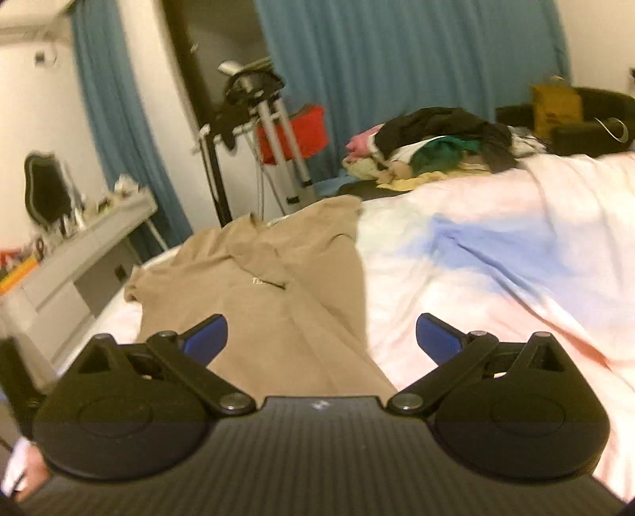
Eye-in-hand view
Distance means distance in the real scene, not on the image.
The point at (84, 238) lies at a distance from the point at (362, 162) of about 4.5ft.
The point at (141, 27) lies at a distance from the point at (416, 190) of about 6.5ft.
The point at (562, 325) lies at a distance from the point at (241, 38) of about 6.3ft.
The point at (84, 238) lies at roughly 3.5ft from the camera.
The point at (241, 38) is at a depth of 4.6ft.
From the lens, the point at (362, 162) is about 4.3ft away.
Of the point at (141, 27) and the point at (562, 325), the more remote from the camera is the point at (141, 27).
